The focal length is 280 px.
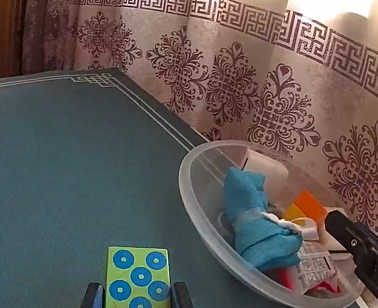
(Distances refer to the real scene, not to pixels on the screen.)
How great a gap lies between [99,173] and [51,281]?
130mm

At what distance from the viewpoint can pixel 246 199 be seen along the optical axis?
0.782 ft

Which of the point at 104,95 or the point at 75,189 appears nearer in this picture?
the point at 75,189

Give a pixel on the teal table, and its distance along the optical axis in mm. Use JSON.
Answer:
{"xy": [12, 182], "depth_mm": 221}

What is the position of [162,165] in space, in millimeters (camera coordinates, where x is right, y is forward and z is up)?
(-30, 310, -12)

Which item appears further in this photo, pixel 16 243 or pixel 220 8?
pixel 220 8

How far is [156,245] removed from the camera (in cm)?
21.2

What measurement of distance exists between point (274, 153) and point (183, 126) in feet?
0.451

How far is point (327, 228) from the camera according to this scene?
19.2cm

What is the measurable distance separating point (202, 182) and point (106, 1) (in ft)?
2.146

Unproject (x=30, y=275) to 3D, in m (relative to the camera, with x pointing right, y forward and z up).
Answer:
(-0.107, 0.153, -0.080)

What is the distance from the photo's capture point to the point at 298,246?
0.202 metres

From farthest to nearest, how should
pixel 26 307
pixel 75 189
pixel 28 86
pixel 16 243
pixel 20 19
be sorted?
pixel 20 19 > pixel 28 86 > pixel 75 189 > pixel 16 243 > pixel 26 307

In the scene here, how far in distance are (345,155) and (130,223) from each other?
0.264 m

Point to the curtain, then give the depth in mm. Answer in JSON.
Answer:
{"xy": [294, 92], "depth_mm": 317}

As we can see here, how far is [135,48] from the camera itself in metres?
0.515

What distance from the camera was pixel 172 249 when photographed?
21.4cm

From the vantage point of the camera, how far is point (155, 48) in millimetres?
524

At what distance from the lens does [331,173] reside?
0.326 m
